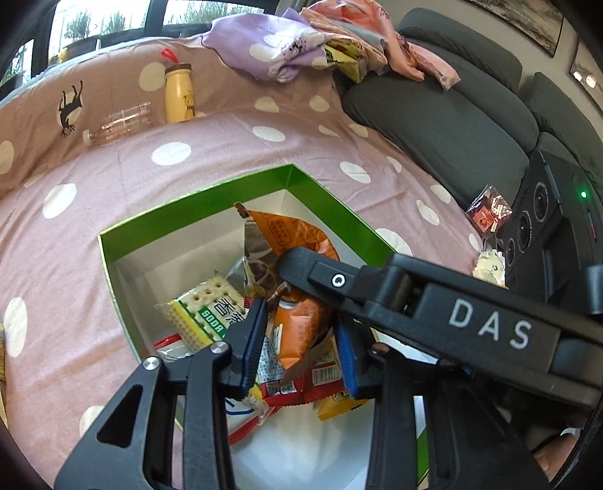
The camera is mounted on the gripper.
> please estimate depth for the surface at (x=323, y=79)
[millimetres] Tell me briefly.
Depth: 609 mm.
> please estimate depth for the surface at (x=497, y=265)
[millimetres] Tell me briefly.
Depth: 345 mm.
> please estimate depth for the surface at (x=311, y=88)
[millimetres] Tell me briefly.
Depth: 607 mm.
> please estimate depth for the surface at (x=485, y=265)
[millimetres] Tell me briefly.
Depth: 356 mm.
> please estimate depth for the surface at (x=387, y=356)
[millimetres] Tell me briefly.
Depth: 70 mm.
